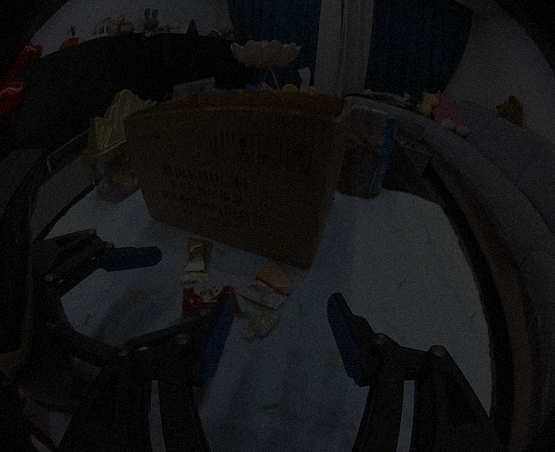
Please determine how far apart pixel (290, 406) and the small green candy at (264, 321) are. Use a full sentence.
In the real scene, pixel (290, 406) and the small green candy at (264, 321) are separated by 7.4 cm, point to point.
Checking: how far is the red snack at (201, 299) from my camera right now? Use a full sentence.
In camera coordinates, the red snack at (201, 299) has a depth of 17.0 cm.
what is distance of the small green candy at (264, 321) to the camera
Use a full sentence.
Along the camera's viewing axis, the small green candy at (264, 321) is 17.0 cm out.
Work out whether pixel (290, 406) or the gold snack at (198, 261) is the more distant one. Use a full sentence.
Of pixel (290, 406) and the gold snack at (198, 261), the more remote from the camera is the gold snack at (198, 261).
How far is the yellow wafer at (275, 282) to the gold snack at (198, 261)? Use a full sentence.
The direct distance between the yellow wafer at (275, 282) and the gold snack at (198, 261) works out to 8.2 cm.
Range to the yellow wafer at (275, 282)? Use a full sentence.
The distance from the camera to the yellow wafer at (275, 282) comes out to 19.8 cm.
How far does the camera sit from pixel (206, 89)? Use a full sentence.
Pixel (206, 89) sits 50.9 cm from the camera.
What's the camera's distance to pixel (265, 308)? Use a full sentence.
In this image, the depth of pixel (265, 308) is roughly 17.8 cm.
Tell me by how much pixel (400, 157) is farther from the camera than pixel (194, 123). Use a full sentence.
Compared with pixel (194, 123), pixel (400, 157) is farther from the lens by 37.8 cm.
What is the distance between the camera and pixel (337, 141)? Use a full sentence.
The distance from the camera to pixel (337, 141) comes out to 12.8 cm.
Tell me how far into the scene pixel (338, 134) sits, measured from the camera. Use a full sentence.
In camera coordinates, pixel (338, 134) has a depth of 12.4 cm.
